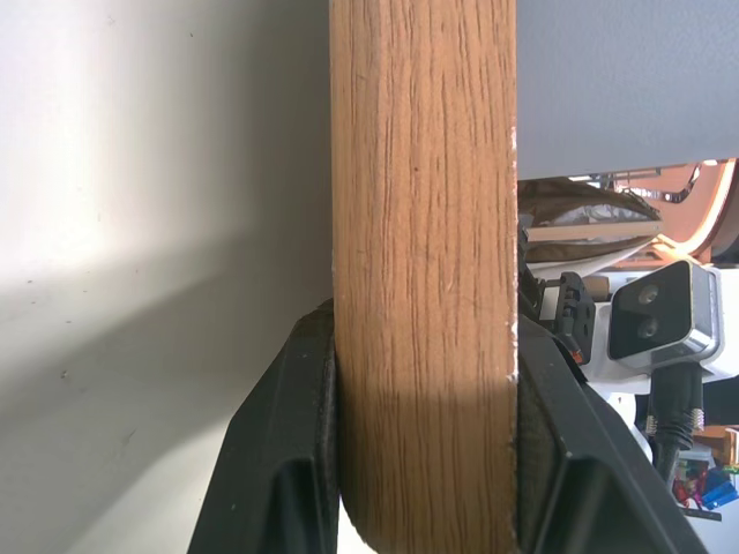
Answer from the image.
Let me know the depth of pixel (345, 272). Answer in meters.
0.068 m
i need the depth for pixel (62, 456)
Answer in meters.
0.077 m
How far off is pixel (110, 381) from whoever took this picture? Answer in meters.
0.084 m
Estimate the camera's range to pixel (397, 217). Answer in meters.
0.064 m
Please identify which of pixel (662, 298) and pixel (465, 163) is nearest the camera.
pixel (465, 163)
